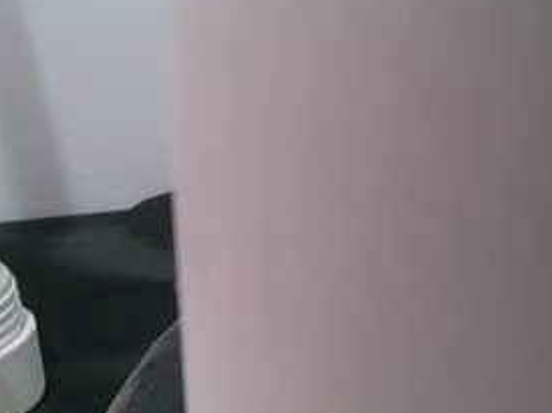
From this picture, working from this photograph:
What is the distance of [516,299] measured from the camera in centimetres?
5.3

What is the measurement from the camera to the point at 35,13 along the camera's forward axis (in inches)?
20.12

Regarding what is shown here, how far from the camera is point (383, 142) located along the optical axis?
0.05 meters

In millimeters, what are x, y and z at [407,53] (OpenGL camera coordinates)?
(8, 10, -50)

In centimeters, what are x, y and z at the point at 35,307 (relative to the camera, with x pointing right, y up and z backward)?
(-13.0, -5.5, -45.4)

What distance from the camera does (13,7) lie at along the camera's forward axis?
0.51m

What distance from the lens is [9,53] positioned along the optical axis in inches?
20.52

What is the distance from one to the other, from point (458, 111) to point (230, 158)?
0.052ft

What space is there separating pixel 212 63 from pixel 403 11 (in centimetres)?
1.3

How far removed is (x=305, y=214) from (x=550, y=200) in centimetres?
1.6

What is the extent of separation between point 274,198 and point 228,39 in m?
0.01

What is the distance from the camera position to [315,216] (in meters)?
0.06

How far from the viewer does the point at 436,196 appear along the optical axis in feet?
0.17

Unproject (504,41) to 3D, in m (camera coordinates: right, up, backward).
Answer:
(0.014, 0.010, -0.049)

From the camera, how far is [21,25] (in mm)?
515

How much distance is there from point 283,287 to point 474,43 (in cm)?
2.1

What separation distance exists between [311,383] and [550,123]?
0.03 metres

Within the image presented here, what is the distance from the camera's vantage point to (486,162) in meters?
0.05
